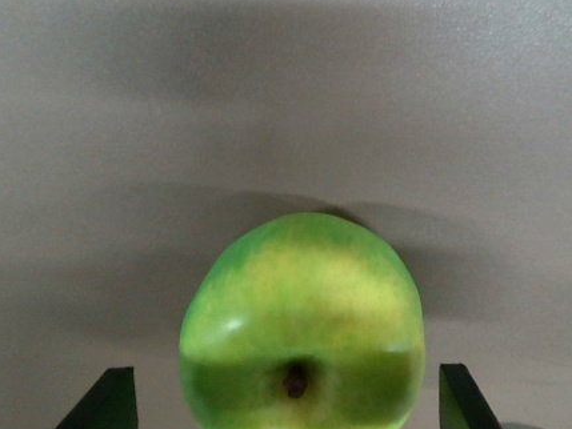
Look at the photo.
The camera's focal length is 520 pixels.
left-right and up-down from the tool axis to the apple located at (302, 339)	right by 0.005 metres and up by 0.019 metres
